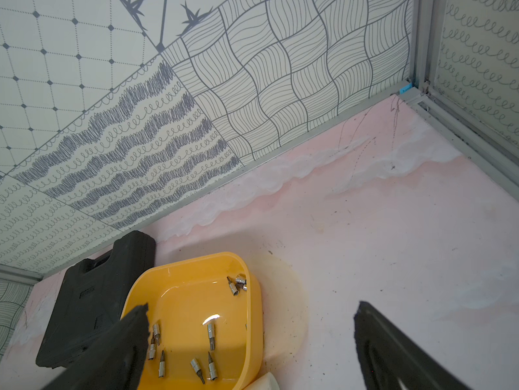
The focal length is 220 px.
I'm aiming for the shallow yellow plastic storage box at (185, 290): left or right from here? left
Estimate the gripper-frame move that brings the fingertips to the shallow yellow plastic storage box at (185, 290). 12.0 cm left / 24.8 cm down / 22.2 cm forward.
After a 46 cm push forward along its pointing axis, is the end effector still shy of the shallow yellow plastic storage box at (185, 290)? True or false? False.
